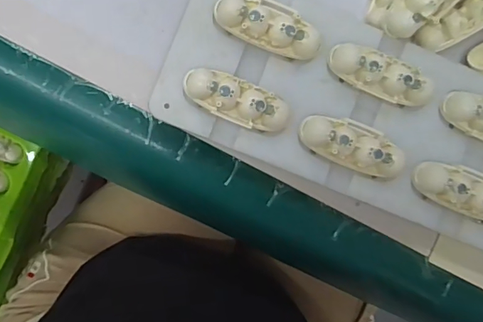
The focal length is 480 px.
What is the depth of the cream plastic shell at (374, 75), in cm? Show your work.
Endpoints: (329, 53), (431, 96)
Actual size: about 6.4 cm
Apparent size = sqrt((431 - 329)^2 + (96 - 53)^2) = 111 px
Distance = focal length * actual size / apparent size = 480 * 6.4 / 111 = 27.7 cm
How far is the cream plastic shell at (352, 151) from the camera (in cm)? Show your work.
Endpoints: (301, 123), (404, 166)
Actual size: about 6.5 cm
Apparent size = sqrt((404 - 301)^2 + (166 - 123)^2) = 112 px
Distance = focal length * actual size / apparent size = 480 * 6.5 / 112 = 27.9 cm
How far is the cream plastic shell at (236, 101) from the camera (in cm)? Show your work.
Endpoints: (183, 77), (287, 122)
Actual size: about 6.5 cm
Apparent size = sqrt((287 - 183)^2 + (122 - 77)^2) = 113 px
Distance = focal length * actual size / apparent size = 480 * 6.5 / 113 = 27.6 cm
